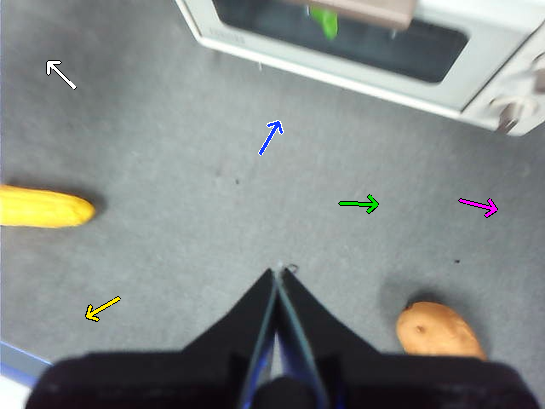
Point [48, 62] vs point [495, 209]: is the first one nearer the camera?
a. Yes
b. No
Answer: b
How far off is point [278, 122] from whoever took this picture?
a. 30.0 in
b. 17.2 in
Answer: b
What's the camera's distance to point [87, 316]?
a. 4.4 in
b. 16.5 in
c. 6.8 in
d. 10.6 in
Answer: b
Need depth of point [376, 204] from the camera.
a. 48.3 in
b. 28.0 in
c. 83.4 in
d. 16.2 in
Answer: d
